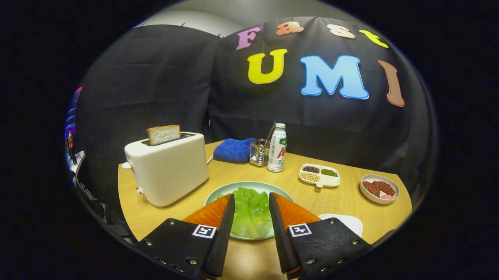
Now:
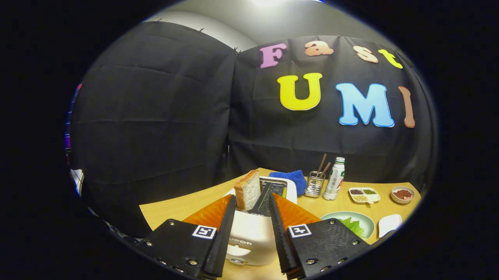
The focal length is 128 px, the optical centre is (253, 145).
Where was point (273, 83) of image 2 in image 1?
[244, 62]
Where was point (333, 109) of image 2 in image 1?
[297, 80]
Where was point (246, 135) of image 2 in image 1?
[221, 110]
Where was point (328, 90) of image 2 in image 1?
[293, 64]
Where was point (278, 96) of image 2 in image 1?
[247, 73]
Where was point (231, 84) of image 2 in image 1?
[212, 66]
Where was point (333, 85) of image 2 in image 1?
[298, 59]
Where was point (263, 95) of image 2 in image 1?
[235, 73]
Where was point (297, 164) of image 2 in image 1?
[259, 134]
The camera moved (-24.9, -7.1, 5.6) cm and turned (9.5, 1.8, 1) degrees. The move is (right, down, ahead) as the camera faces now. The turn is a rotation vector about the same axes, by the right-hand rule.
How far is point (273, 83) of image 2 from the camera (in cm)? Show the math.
In image 1: (244, 62)
Lens distortion: too large to triangulate
Estimated depth ≈ 82.0 cm
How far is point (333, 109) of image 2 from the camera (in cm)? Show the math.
In image 1: (297, 80)
Lens distortion: too large to triangulate
Estimated depth ≈ 59.2 cm
